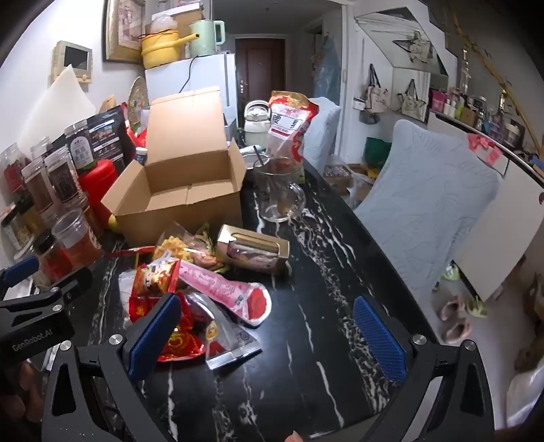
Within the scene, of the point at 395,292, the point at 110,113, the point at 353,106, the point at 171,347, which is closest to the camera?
the point at 171,347

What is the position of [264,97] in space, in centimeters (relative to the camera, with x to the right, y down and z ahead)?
(-6.0, -251.2, 330.9)

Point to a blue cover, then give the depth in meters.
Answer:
(425, 211), 0.505 meters

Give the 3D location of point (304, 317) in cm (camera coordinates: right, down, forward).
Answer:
(4.8, 11.4, 26.0)

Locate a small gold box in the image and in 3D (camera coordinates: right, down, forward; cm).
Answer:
(252, 252), at (-2.2, 2.8, 29.4)

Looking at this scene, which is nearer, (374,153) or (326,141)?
(326,141)

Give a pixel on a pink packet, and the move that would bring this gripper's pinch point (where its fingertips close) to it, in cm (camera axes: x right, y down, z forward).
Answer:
[235,292], offset (-4.5, 4.4, 13.8)

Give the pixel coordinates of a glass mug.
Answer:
(279, 194)

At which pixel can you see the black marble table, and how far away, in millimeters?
(306,340), 235 millimeters

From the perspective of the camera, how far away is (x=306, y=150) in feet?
2.58

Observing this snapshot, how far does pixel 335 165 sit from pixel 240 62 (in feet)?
9.18

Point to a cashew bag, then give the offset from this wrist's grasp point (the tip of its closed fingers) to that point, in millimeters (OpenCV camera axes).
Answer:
(289,126), offset (52, -295, 333)

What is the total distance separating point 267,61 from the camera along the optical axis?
2.84 m

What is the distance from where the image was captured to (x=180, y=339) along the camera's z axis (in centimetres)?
20.6

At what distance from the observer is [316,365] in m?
0.21

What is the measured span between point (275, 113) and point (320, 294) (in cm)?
44.2

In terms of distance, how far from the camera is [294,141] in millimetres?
469

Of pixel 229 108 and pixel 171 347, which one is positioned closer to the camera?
pixel 171 347

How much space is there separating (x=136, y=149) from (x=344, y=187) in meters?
1.69

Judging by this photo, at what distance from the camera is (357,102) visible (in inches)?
63.98

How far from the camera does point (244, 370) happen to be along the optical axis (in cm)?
20.6

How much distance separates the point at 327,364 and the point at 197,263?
0.22 m

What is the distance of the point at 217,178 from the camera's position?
550 millimetres
